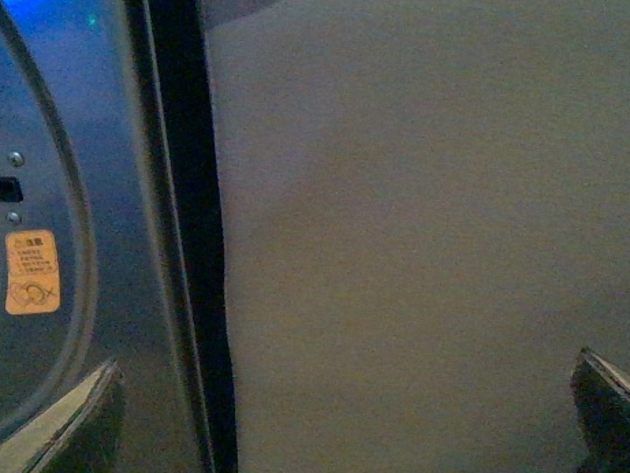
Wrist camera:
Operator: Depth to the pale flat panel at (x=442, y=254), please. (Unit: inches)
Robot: The pale flat panel at (x=442, y=254) sits about 12.4in away.
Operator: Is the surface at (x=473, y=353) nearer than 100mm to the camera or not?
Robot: No
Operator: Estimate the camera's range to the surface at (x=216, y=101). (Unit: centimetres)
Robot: 28.7cm or so.
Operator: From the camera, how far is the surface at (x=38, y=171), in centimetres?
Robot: It's roughly 28.7cm from the lens.
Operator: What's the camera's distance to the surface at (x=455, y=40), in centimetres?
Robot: Maybe 26.0cm.
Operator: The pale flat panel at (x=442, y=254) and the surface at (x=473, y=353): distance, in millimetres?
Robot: Straight line: 77mm.
